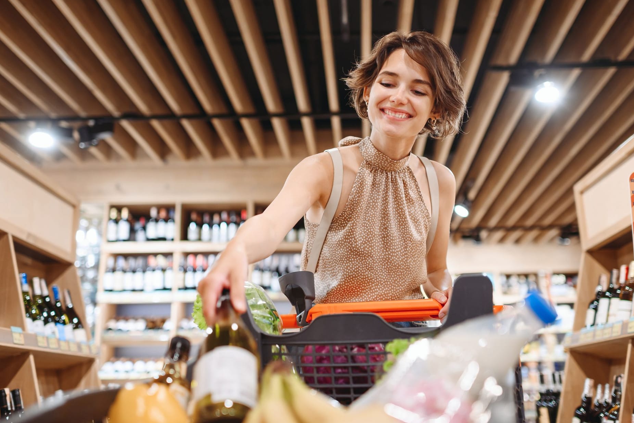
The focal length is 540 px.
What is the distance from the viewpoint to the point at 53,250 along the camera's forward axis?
299cm

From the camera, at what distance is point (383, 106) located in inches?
54.7

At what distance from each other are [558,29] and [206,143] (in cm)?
339

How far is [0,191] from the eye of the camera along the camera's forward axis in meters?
2.52

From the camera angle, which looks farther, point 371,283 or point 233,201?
point 233,201

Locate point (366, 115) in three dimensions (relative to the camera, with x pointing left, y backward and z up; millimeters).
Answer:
(-165, -1820, 321)

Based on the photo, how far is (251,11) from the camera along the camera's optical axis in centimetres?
364

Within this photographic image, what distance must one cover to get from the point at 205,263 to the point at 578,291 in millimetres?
3539

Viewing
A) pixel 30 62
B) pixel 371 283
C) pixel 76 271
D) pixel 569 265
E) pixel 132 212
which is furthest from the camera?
pixel 569 265

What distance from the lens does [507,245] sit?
28.7 ft

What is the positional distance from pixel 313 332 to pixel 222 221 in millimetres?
5004

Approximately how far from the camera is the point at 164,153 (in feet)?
19.4

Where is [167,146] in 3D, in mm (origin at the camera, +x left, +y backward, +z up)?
(1636, -5920, 712)

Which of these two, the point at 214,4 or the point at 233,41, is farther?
the point at 233,41

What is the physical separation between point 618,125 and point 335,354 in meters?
5.06

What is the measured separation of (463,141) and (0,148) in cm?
409

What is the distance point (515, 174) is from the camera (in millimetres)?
6257

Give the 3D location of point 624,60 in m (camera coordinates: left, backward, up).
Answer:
(-2.21, -3.91, 1.09)

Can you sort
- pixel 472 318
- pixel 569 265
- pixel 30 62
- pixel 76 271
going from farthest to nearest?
pixel 569 265 → pixel 30 62 → pixel 76 271 → pixel 472 318

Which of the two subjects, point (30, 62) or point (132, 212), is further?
point (132, 212)

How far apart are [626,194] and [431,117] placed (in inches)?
62.3

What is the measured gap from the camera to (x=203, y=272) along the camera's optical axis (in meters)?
5.44

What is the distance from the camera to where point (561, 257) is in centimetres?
866
